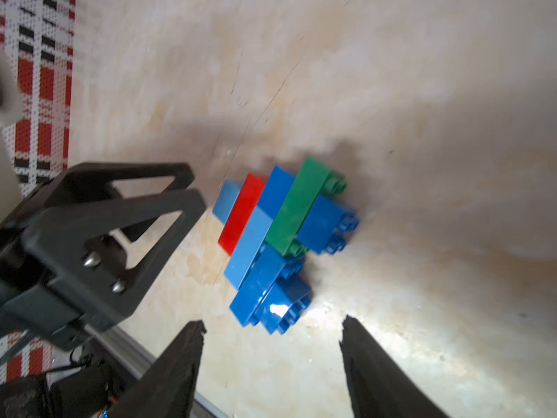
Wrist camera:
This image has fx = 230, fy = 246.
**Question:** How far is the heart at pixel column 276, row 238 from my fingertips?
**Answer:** 80mm from the fingertips.

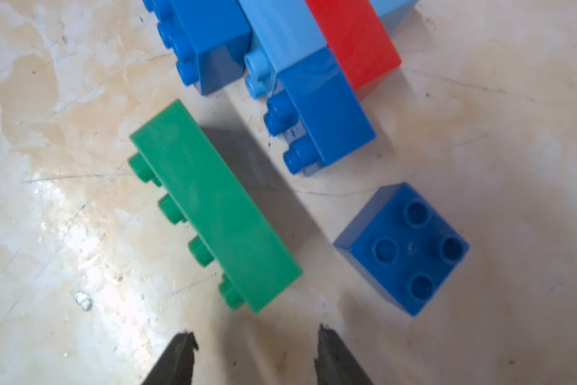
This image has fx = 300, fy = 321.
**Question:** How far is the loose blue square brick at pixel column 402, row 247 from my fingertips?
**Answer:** 62mm from the fingertips.

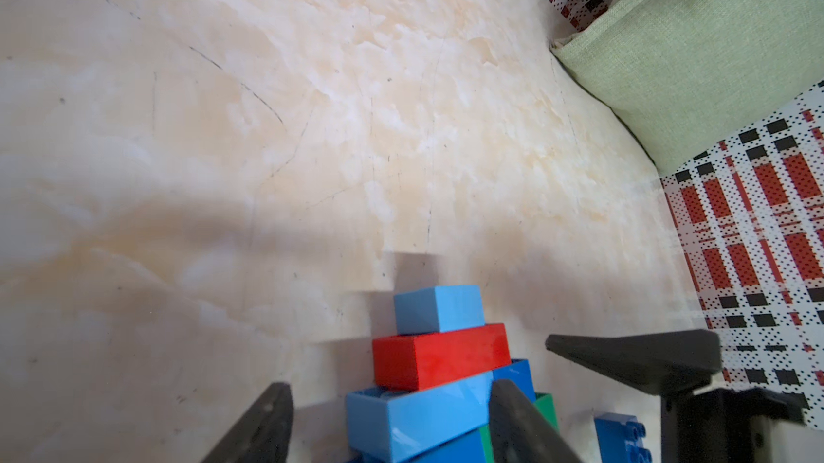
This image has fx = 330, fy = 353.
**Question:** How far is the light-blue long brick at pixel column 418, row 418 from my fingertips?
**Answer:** 41mm from the fingertips.

